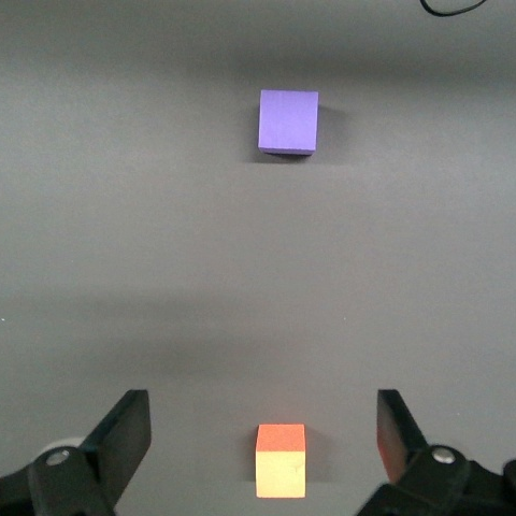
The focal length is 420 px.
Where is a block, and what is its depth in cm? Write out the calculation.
Pixel: (287, 128)
Edges: (287, 154), (289, 91)
Apparent size = sqrt((289 - 287)**2 + (154 - 91)**2) = 63 px
Real size ~ 6.4 cm
Depth = focal length * real size / apparent size = 420 * 6.4 / 63 = 42.7 cm
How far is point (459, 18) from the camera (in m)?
0.48
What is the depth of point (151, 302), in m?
0.53
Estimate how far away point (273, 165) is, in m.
0.51
